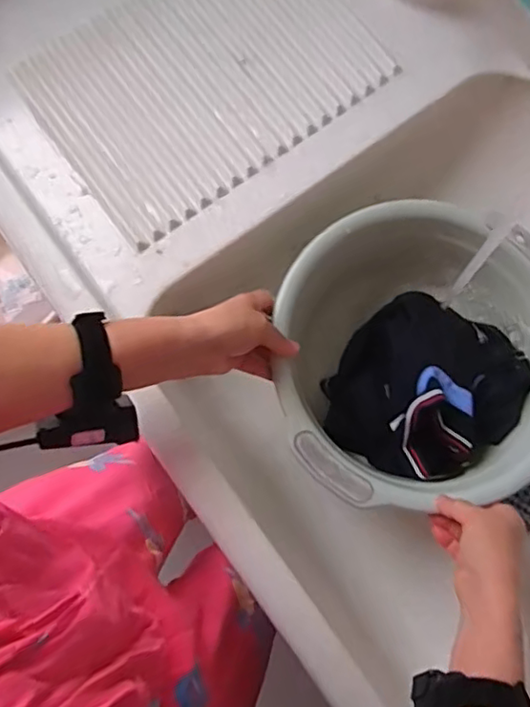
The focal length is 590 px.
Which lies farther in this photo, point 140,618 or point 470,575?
point 470,575

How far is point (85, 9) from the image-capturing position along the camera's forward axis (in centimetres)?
67.6

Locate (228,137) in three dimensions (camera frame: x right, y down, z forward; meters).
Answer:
(-0.032, -0.226, 0.619)

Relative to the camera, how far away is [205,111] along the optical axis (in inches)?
24.81

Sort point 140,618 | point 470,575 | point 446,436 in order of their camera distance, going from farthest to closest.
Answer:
point 446,436 > point 470,575 > point 140,618

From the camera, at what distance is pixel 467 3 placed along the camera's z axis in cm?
59.7

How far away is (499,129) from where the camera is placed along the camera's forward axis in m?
0.662

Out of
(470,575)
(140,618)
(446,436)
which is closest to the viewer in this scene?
(140,618)

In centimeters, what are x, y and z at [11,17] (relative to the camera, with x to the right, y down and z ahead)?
(-26.9, -37.0, 68.4)

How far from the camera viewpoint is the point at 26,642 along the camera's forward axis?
0.858 feet

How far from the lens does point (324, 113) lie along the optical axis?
24.00 inches

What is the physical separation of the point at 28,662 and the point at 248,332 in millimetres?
306

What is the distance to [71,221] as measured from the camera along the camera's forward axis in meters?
0.619

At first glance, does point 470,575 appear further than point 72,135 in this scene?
No

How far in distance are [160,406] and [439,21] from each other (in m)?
0.497

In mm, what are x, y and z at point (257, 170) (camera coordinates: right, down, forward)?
(-2, -187, 604)

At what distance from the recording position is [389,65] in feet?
1.998

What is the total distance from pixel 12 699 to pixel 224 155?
0.501 m

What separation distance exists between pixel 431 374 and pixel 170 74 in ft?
1.376

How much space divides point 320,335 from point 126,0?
42.1 centimetres

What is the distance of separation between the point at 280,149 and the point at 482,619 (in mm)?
468

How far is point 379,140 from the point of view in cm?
60.8
